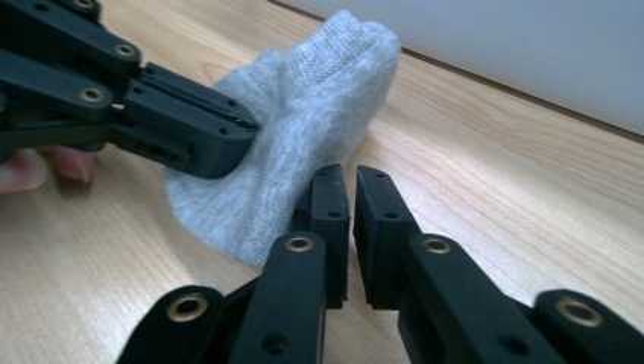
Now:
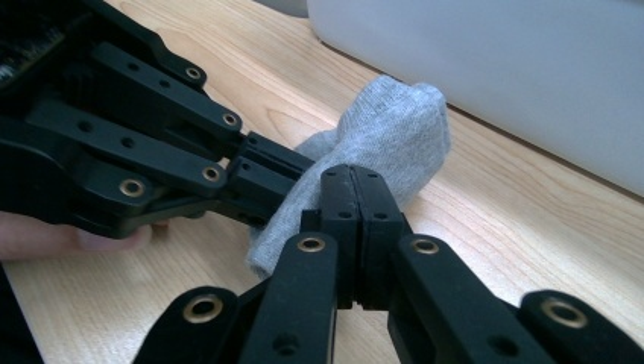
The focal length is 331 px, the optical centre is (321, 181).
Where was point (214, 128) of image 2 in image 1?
[105, 58]
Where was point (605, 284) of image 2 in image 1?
[545, 202]
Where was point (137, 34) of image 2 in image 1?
moved
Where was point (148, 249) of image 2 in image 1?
[68, 205]
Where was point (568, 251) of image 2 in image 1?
[510, 174]
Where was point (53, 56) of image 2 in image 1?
out of view
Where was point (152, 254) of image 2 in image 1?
[73, 210]
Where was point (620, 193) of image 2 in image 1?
[565, 115]
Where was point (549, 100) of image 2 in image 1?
[482, 19]
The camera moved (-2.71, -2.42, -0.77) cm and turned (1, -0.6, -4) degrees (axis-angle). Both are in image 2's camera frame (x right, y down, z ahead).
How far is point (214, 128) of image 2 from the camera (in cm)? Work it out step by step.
Same point in image 1: (105, 58)
Lens distortion: small
Without the rotation = (105, 58) rotated by (-1, 0.6, 4) degrees = (120, 51)
Parallax in x = 120 - 214 = -94 px
Pixels from centre = 120 - 321 = -201 px
Depth = (focal length × move right - pixels from centre × move ahead) / parallax = (331 × (-2.71) - (-201) × (-0.77)) / (-94) = (-897.01 - 154.77) / (-94) = -1051.78 / (-94) = 11.2 cm
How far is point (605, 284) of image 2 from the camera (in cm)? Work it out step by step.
Same point in image 1: (545, 202)
Lens distortion: small
Without the rotation = (545, 202) rotated by (-1, 0.6, 4) degrees = (548, 224)
Parallax in y = 224 - 284 = -60 px
Pixels from centre = 224 - 181 = 43 px
Depth = (focal length × move down - pixels from centre × move ahead) / parallax = (331 × (-2.42) - 43 × (-0.77)) / (-60) = (-801.02 - (-33.11)) / (-60) = -767.91 / (-60) = 12.8 cm
